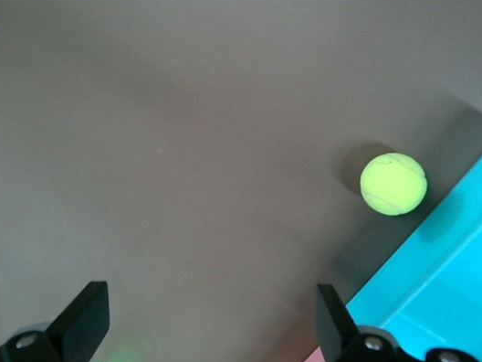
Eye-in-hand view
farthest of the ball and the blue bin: blue bin
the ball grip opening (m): 0.067
